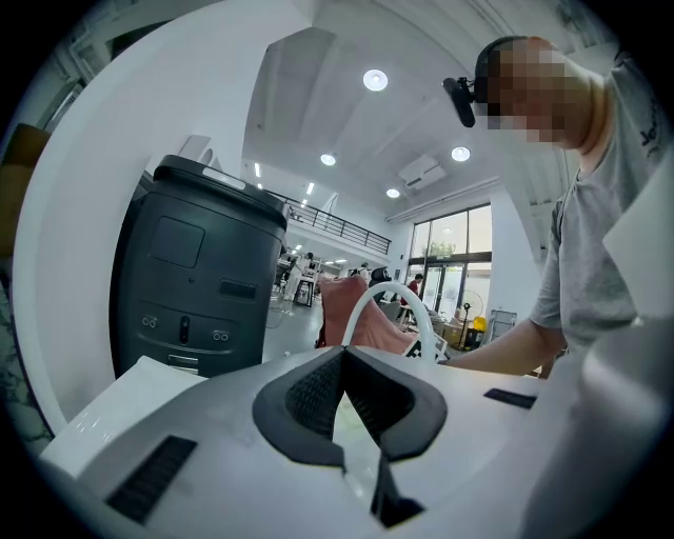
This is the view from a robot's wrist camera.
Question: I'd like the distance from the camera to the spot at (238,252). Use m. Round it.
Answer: 0.5m

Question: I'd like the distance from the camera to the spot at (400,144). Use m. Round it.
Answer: 4.3m

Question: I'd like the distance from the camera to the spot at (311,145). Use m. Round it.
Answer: 5.2m

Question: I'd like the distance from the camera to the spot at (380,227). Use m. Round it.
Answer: 7.6m

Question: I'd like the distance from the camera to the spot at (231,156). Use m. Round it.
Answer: 1.9m

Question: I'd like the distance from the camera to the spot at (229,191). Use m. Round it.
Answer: 0.4m

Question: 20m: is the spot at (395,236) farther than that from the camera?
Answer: Nope

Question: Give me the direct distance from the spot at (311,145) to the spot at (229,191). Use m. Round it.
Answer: 6.7m

